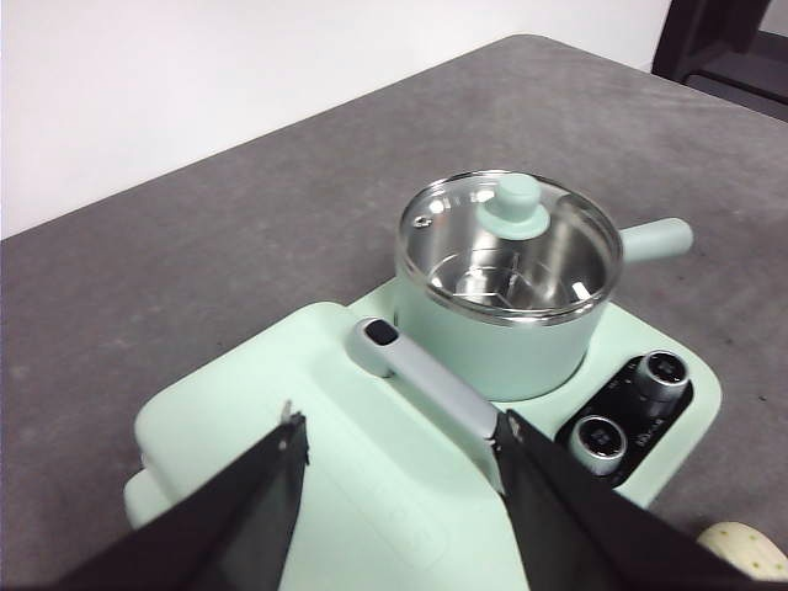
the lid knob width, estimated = 4 centimetres
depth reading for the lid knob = 37 centimetres
